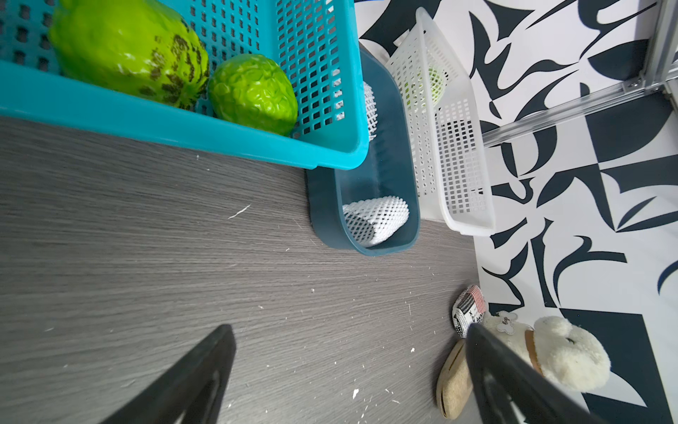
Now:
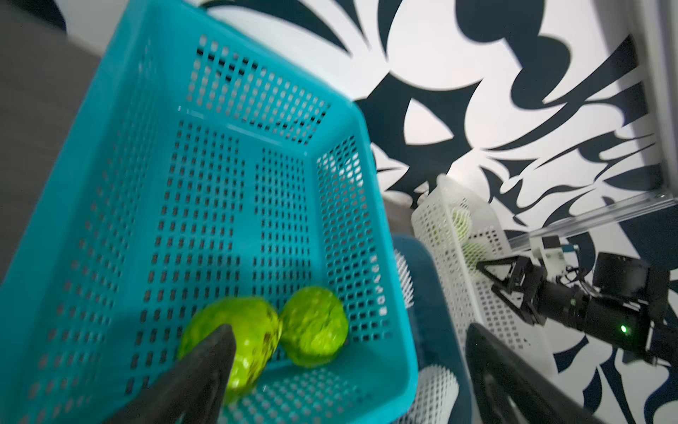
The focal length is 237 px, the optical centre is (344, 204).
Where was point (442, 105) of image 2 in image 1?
out of view
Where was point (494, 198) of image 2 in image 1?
[476, 71]
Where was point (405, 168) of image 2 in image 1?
[385, 2]
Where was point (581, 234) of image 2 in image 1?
[548, 128]
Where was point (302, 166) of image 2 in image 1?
out of view
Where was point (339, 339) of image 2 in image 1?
[284, 106]
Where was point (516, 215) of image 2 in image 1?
[493, 101]
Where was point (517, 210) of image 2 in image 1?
[495, 93]
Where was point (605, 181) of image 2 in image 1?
[590, 60]
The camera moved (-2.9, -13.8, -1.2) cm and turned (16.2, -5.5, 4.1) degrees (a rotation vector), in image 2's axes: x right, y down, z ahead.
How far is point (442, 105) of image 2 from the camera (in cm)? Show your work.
Same point in image 1: out of view, so can't triangulate
Estimated depth: about 36.9 cm
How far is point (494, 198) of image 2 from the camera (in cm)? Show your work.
Same point in image 1: (476, 71)
Lens distortion: small, but non-square pixels can throw off triangulation
Estimated depth: about 58.7 cm
